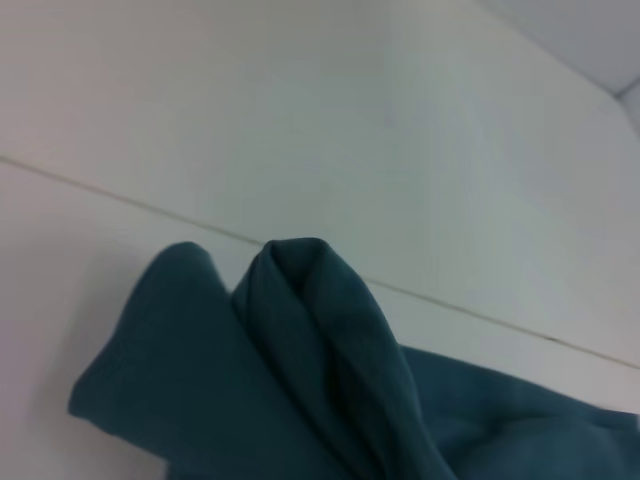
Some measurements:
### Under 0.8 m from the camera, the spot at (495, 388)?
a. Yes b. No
a. Yes

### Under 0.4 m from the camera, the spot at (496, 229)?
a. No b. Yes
a. No

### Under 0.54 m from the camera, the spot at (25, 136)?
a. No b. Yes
b. Yes

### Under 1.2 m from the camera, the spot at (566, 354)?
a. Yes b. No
a. Yes

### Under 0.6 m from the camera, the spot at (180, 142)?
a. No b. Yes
b. Yes

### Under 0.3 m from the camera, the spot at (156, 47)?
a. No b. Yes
a. No

